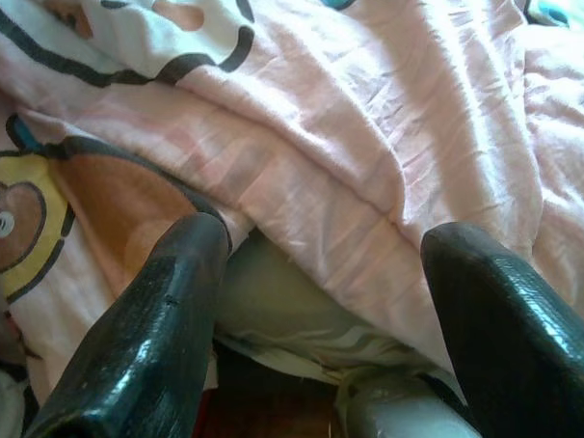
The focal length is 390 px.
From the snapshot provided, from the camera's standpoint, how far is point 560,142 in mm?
236

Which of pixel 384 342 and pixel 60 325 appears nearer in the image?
pixel 60 325

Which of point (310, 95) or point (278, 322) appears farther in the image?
point (278, 322)

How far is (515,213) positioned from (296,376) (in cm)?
26.1

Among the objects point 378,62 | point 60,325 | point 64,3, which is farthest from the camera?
point 378,62

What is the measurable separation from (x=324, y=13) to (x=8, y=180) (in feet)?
0.740

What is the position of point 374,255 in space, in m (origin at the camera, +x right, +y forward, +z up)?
(0.048, 0.231, -0.022)

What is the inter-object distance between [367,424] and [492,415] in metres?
0.190

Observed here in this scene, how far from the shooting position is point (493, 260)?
73mm

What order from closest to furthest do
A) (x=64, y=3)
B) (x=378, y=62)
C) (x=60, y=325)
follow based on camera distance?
(x=60, y=325)
(x=64, y=3)
(x=378, y=62)

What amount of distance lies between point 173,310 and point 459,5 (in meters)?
0.310

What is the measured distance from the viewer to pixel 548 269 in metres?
0.220

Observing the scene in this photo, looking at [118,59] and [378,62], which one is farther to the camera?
[378,62]

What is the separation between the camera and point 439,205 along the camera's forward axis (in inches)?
9.04

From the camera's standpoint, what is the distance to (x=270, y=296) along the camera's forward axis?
0.823 feet

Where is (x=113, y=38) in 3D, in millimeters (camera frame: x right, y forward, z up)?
(-100, 217, 101)

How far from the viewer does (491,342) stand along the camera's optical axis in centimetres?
7.0

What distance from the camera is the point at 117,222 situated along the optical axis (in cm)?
19.9

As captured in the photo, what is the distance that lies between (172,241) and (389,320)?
18.5cm

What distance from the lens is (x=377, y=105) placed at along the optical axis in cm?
24.6

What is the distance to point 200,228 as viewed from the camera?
93 millimetres

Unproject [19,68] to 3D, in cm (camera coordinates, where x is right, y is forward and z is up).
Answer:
(-14.7, 21.1, 8.2)

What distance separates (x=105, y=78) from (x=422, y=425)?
0.877ft
